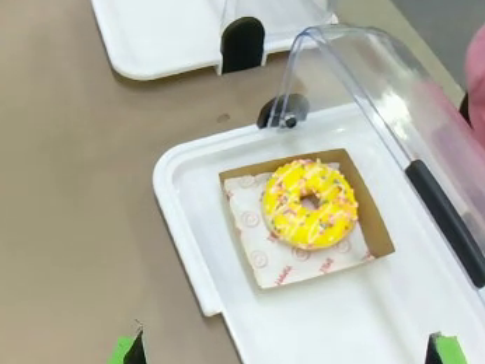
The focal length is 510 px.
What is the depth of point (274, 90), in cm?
61.0
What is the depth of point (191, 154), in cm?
51.2
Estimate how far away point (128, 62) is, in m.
0.569
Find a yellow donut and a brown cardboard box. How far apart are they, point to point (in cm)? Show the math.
Yellow donut: at (310, 230), depth ≈ 48.1 cm
Brown cardboard box: at (379, 244), depth ≈ 49.2 cm
Difference across the image ≈ 7.1 cm
Depth difference = 49.2 − 48.1 = 1.1 cm
Straight-line distance = √(difference across the image² + depth difference²) = √(7.1² + 1.1²) = 7.2 cm
